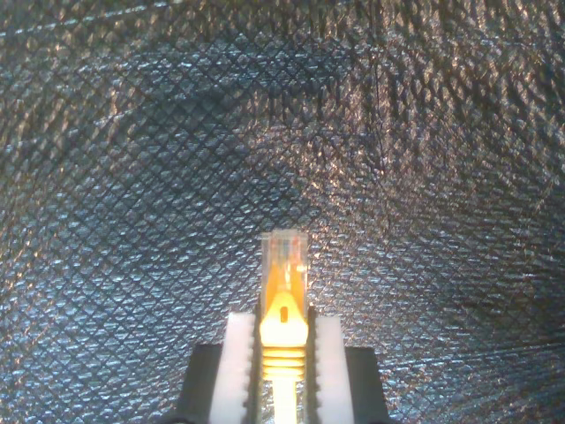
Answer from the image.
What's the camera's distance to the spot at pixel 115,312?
Approx. 358 millimeters

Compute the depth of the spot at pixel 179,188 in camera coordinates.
Approx. 357 millimeters

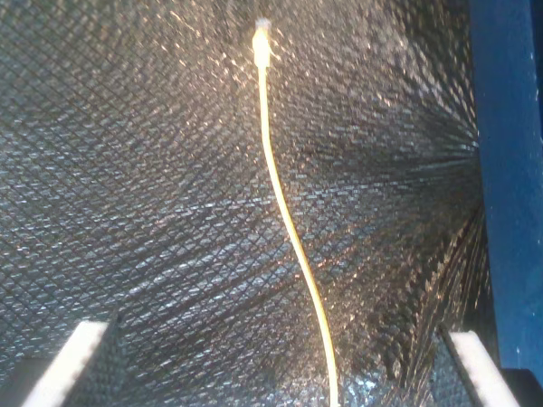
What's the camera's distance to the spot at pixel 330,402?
Approx. 437 millimeters

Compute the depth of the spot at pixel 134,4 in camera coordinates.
Approx. 452 millimeters

